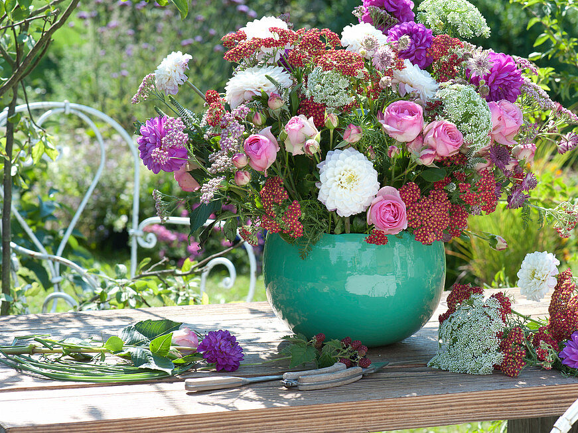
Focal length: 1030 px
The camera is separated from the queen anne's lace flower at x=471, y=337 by 121.3 centimeters.
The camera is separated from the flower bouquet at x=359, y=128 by 115.4 centimeters.
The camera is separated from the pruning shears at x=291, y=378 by 116.5 centimeters.
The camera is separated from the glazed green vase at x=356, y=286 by 123.4 centimeters.
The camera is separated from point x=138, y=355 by 121.1 centimeters.
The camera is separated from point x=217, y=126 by 118.0 centimeters.
